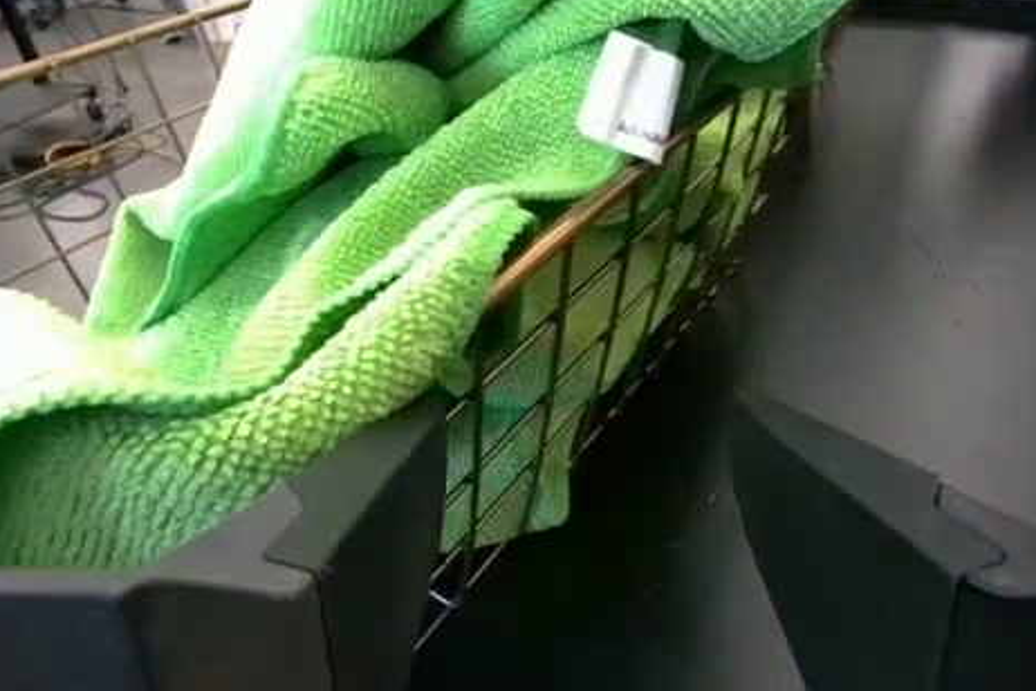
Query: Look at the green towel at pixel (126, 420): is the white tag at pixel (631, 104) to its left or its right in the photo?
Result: right
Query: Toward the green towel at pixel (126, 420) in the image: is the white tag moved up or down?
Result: down
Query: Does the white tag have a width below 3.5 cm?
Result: Yep
